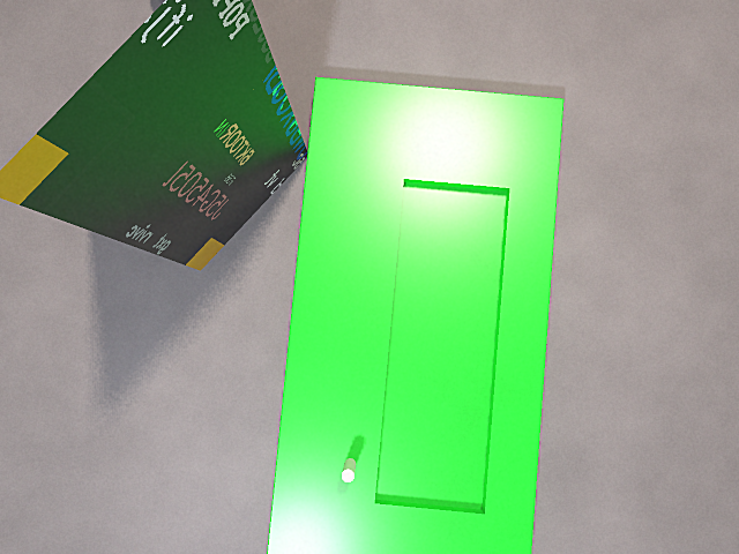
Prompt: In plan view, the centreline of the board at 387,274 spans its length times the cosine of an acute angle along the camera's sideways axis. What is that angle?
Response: 85°

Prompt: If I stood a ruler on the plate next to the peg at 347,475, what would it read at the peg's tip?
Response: 2.5 cm

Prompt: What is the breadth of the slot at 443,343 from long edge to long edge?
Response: 4.8 cm

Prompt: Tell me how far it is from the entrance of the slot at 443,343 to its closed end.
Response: 0.8 cm

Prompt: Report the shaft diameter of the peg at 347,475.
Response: 0.5 cm

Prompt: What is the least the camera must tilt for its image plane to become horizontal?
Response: 5°

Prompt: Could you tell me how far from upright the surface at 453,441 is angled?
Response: 90°

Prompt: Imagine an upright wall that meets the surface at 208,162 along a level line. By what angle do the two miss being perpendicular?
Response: 90°

